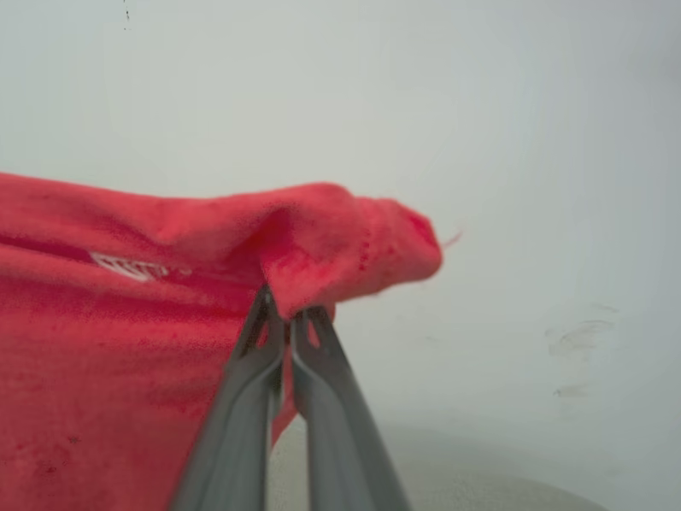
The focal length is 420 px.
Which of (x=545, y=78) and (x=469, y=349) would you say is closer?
(x=545, y=78)

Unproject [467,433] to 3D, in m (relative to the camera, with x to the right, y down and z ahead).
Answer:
(0.209, 0.295, 0.708)

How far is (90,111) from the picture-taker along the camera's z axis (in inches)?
22.53

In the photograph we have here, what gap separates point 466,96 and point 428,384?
426 mm

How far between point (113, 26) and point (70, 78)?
0.104 metres

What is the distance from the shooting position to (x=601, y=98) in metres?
0.505

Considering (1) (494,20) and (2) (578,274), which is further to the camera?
(2) (578,274)

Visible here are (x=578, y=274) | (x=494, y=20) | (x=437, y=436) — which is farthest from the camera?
(x=437, y=436)

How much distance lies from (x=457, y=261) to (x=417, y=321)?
110 millimetres

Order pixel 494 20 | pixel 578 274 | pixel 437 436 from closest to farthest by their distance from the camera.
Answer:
pixel 494 20
pixel 578 274
pixel 437 436

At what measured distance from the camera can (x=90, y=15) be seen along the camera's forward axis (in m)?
0.522

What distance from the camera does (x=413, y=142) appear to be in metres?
0.544

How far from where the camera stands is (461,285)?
2.006 feet

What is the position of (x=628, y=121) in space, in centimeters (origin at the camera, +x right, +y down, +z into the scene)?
(32.3, -15.1, 51.1)

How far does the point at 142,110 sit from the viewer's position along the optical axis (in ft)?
1.851

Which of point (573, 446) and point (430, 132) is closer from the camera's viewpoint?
point (430, 132)

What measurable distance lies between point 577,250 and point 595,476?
0.405 m

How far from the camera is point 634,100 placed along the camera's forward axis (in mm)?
502

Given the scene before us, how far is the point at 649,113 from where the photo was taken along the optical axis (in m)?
0.505

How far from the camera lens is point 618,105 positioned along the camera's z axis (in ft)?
1.657

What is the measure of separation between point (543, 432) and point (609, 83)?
0.509 m

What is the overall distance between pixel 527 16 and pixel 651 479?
71.7 cm

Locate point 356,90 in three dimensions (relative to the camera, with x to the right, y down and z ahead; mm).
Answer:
(18, -204, 527)
